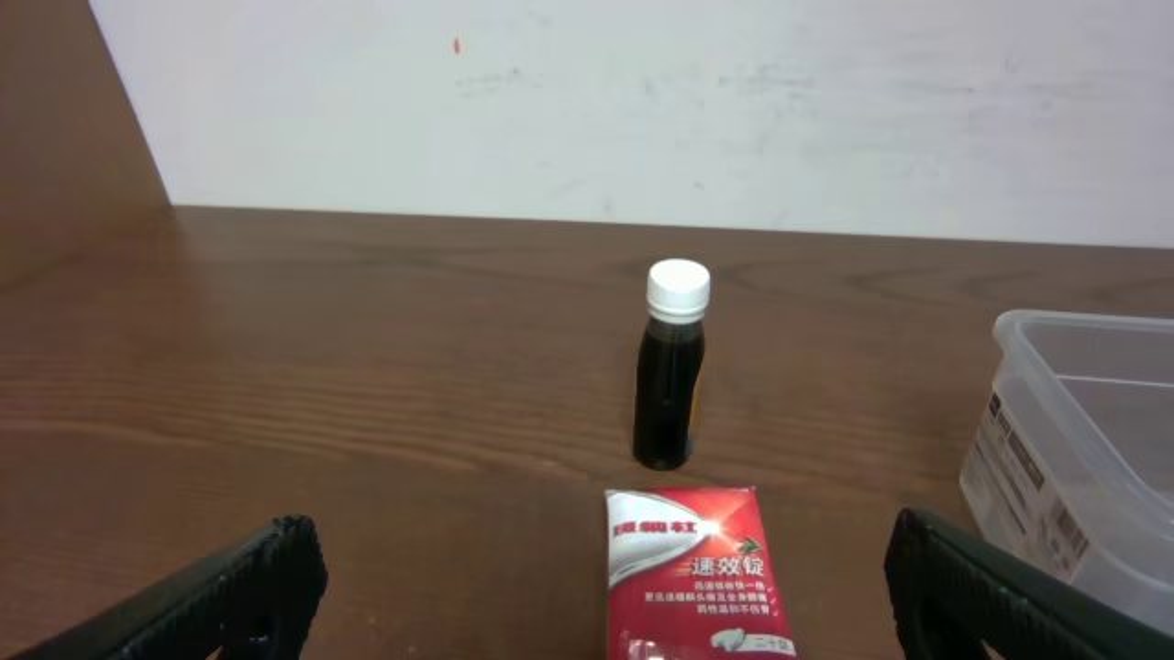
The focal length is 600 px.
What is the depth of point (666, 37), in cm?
51.1
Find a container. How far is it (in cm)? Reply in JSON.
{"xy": [1070, 459], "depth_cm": 22.7}
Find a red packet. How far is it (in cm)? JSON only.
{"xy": [694, 602], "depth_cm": 22.5}
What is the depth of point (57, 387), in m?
0.397
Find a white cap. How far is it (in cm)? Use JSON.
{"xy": [679, 275], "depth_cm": 28.2}
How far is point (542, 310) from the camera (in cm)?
47.4
